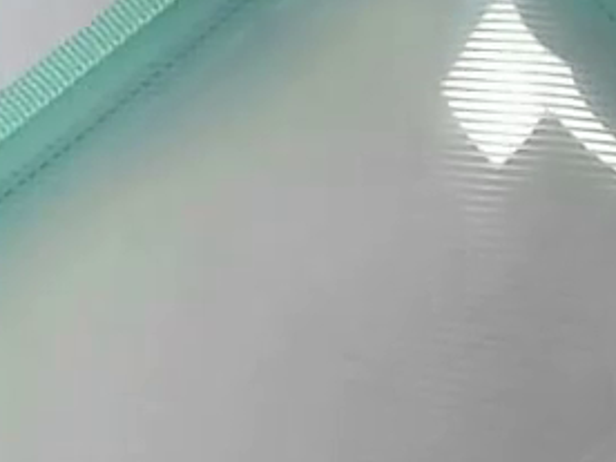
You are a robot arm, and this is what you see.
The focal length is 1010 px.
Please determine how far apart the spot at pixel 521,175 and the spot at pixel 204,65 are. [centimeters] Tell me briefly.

Best guess: 7.0 cm.

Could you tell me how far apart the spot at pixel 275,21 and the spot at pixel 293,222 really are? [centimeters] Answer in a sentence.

I'd say 4.5 cm.

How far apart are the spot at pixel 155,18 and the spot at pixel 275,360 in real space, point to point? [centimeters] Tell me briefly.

Approximately 7.6 cm.

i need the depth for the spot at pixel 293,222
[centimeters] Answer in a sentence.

Its depth is about 19.9 cm.

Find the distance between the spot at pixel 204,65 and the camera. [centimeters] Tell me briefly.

21.6 cm, roughly.

